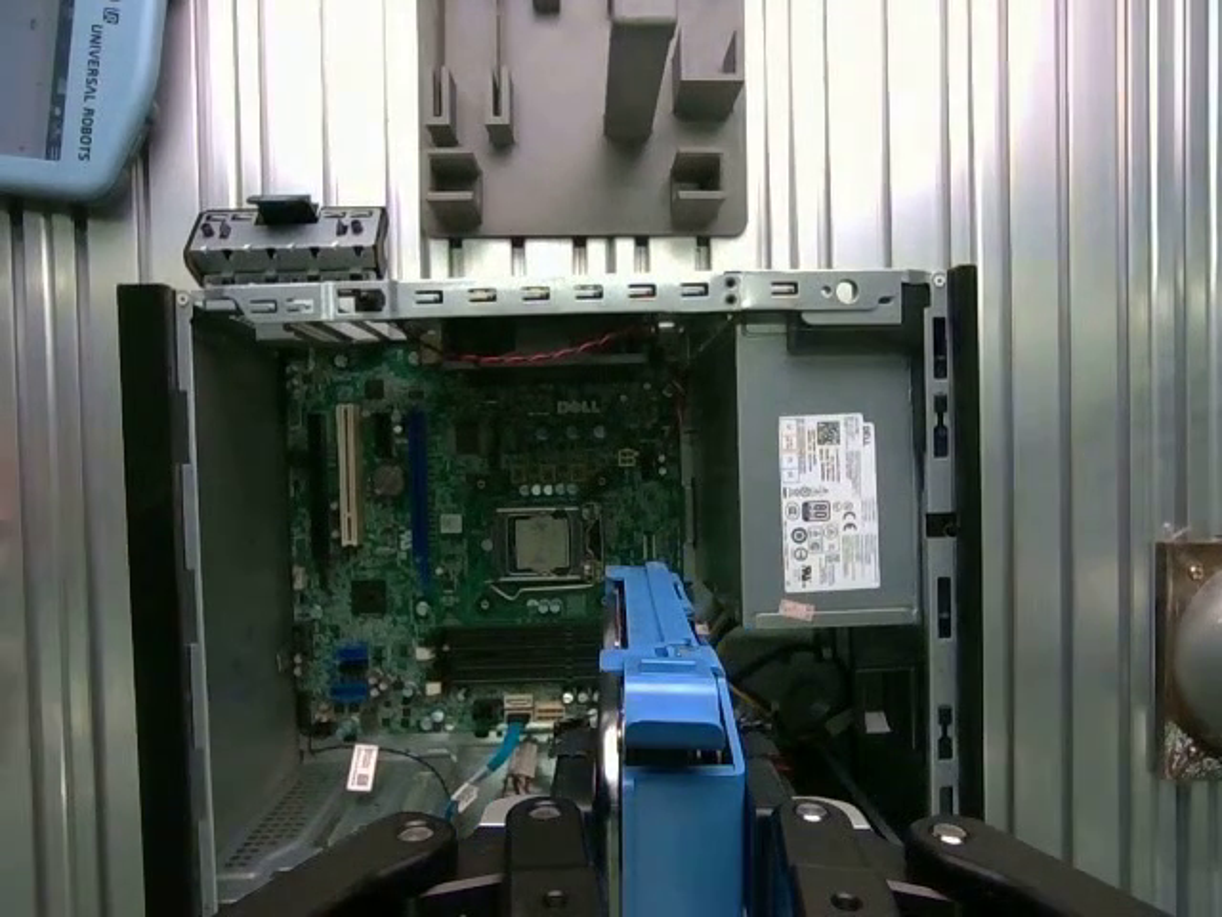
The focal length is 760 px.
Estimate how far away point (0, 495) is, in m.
0.482
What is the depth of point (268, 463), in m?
0.441
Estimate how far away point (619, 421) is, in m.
0.474
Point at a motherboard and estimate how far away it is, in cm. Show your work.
Pixel: (468, 497)
Edges: (293, 543), (684, 533)
Span in the image = sqrt((684 - 293)^2 + (543 - 533)^2) = 391 px
Actual span ≈ 24.5 cm
Depth = focal length * actual span / span in the image = 760 * 24.5 / 391 = 47.6 cm
